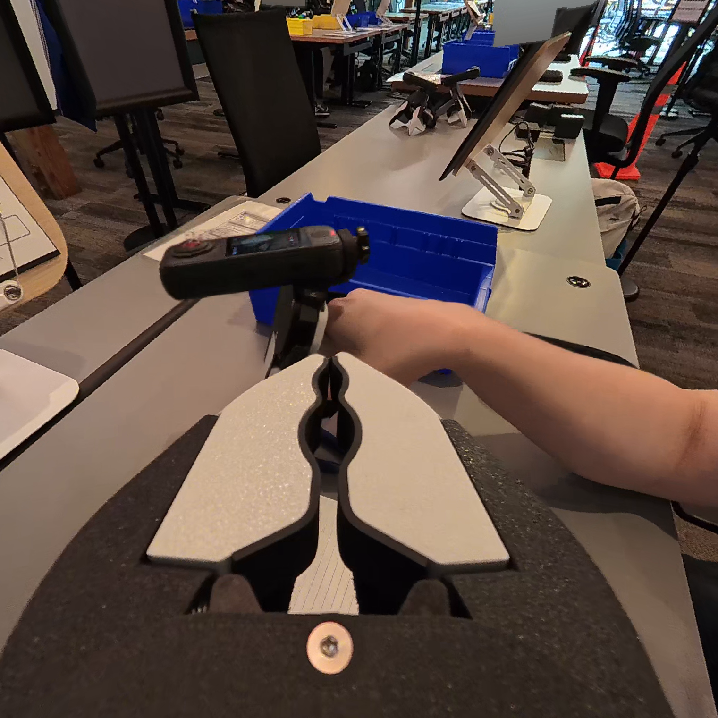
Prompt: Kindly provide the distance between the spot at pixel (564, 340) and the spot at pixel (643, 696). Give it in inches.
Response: About 21.0 in.

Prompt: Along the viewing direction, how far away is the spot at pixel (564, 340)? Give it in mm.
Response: Approximately 526 mm.

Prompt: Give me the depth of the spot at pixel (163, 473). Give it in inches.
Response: I'd estimate 2.9 in.

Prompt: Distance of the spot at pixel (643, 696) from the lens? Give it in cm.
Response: Depth: 4.9 cm.

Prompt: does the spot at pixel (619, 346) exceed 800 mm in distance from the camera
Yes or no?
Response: No.

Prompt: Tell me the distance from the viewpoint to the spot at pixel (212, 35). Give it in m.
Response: 1.001 m.

